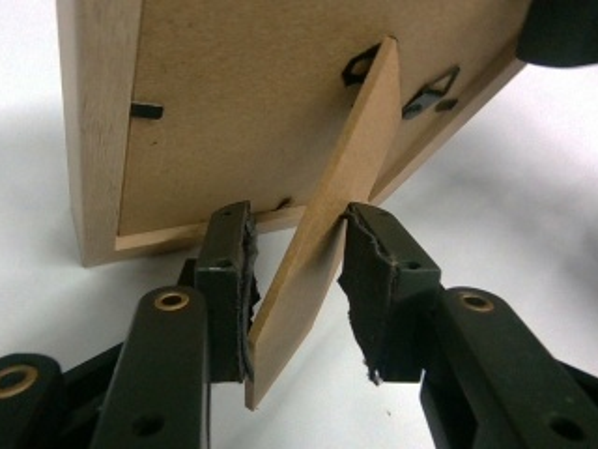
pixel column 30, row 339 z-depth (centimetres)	11
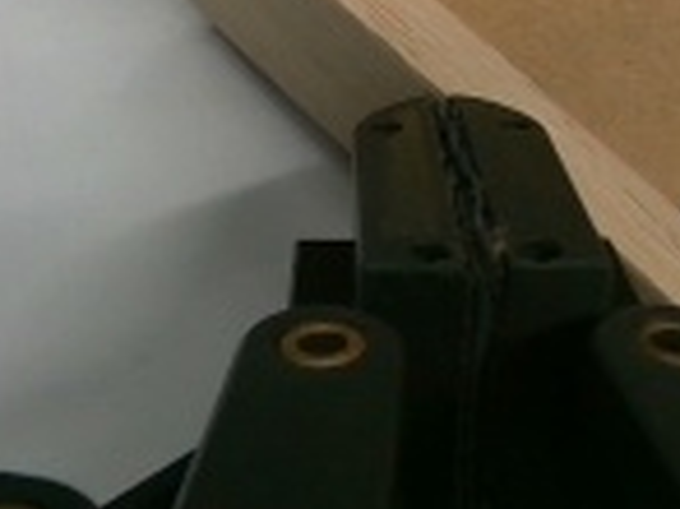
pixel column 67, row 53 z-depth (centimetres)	14
